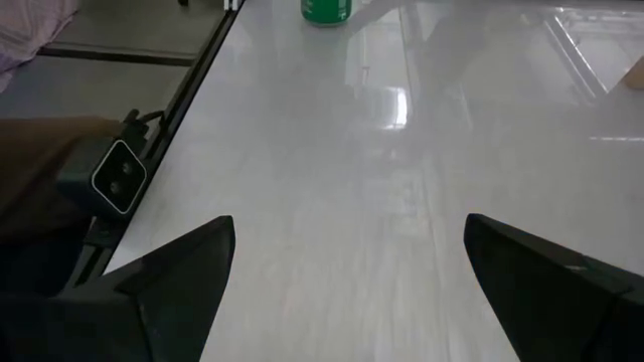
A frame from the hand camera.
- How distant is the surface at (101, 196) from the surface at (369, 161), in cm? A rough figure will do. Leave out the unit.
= 21
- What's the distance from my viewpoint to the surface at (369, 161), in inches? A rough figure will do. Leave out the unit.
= 11
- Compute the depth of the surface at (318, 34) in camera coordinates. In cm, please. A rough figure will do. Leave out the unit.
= 43
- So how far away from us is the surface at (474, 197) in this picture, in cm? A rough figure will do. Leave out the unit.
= 27
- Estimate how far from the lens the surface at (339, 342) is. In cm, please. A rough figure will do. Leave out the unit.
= 20
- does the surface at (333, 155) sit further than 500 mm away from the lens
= No.
